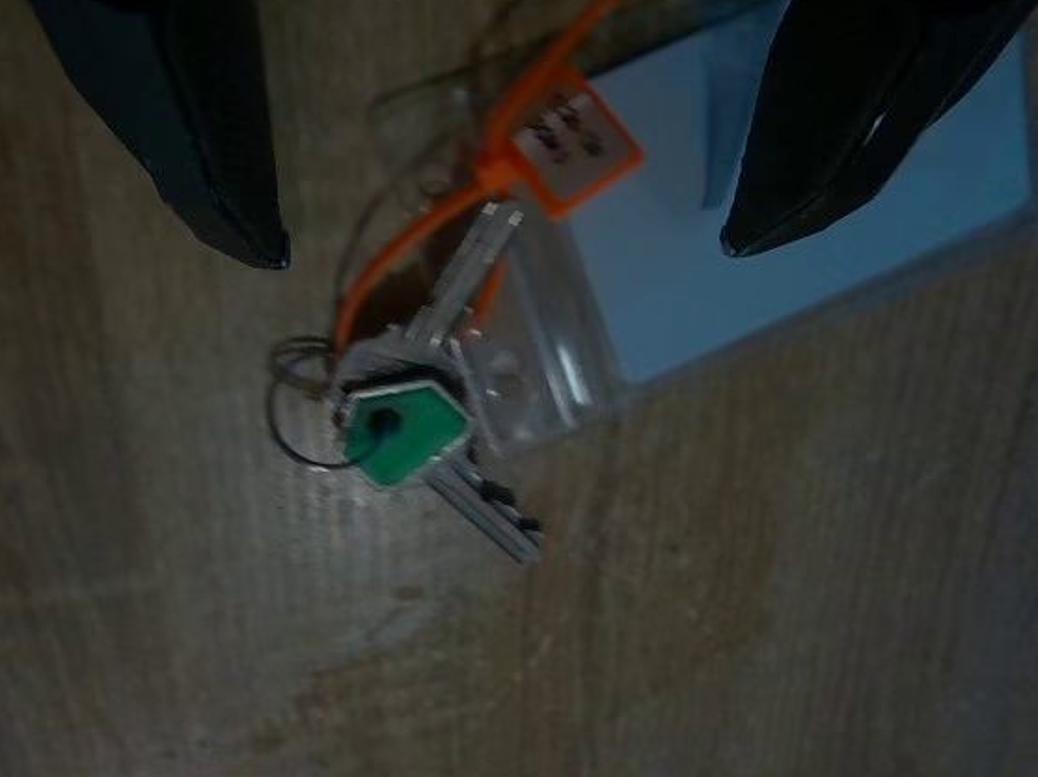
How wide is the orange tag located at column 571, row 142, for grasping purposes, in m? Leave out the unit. 0.017
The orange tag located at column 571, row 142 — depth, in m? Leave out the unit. 0.111
